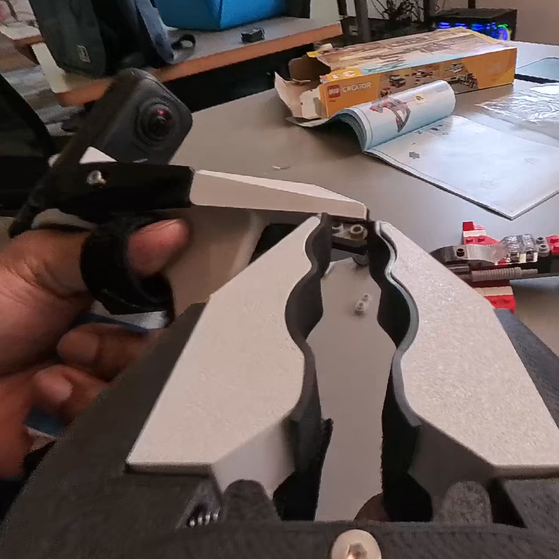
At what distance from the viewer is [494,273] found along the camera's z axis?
0.798 ft

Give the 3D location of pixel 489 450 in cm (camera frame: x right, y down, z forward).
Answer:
(3.3, 2.6, 6.3)

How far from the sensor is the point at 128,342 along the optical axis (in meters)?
0.19

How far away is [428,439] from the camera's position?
67mm

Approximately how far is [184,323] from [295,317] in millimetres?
23

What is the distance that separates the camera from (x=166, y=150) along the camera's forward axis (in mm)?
264

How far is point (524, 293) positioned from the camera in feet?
0.81

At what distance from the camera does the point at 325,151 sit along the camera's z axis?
47.9 cm

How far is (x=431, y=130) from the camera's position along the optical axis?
455mm

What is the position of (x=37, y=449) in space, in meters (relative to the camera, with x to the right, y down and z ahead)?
(-0.094, 0.067, 0.197)

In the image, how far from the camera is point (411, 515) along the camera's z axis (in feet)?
0.57

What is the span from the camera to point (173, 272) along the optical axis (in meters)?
0.18

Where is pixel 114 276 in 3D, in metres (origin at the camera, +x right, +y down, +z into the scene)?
(-0.057, -0.002, 0.168)
